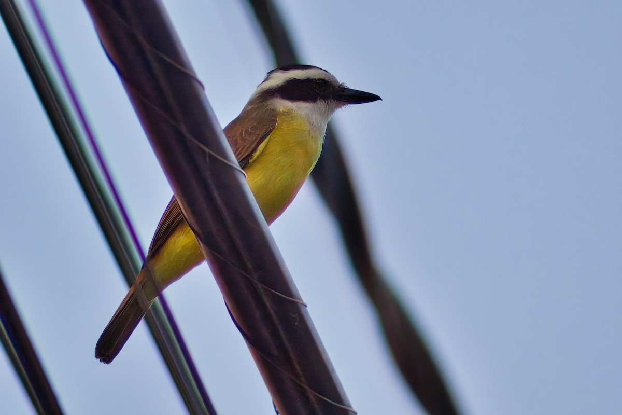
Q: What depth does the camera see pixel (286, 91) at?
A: Around 23.7 inches.
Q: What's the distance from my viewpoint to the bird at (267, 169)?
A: It's about 20.5 inches away.
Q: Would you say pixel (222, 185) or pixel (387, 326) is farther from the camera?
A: Pixel (387, 326) is the more distant one.
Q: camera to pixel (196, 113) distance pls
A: 12.7 inches, roughly.
